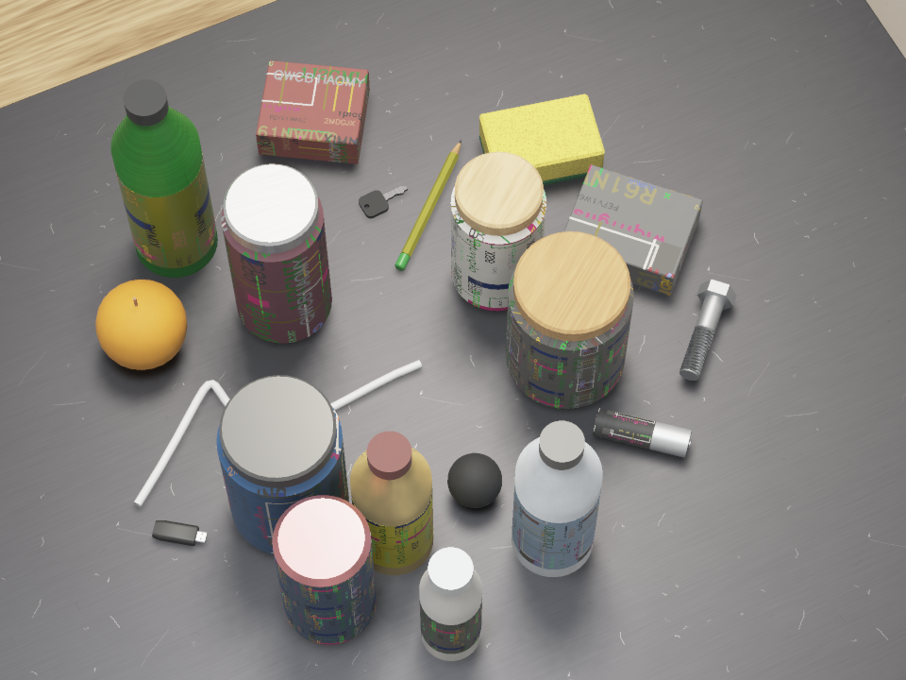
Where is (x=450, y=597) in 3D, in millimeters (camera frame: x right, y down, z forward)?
(-2, 171, 1531)

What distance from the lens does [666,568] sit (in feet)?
5.430

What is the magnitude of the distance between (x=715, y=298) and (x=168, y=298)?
40.9 cm

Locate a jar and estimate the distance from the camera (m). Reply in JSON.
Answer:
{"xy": [278, 452], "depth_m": 1.549}

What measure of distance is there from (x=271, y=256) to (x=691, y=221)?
13.34 inches

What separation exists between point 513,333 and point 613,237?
14.1cm

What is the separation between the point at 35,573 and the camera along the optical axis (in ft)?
5.425

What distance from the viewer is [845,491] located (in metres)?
1.682

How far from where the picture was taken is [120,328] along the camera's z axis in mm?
1679

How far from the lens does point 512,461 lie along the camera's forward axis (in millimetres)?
1693

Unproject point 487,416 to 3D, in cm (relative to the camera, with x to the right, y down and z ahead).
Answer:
(2.6, 5.7, 171.0)

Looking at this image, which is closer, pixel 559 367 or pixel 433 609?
pixel 433 609

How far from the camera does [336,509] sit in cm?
154.4

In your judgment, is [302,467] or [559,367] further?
[559,367]

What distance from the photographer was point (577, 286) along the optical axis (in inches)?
63.79

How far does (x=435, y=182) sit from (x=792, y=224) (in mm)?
279

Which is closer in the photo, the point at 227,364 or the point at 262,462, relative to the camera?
the point at 262,462

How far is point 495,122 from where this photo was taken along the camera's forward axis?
5.867 feet
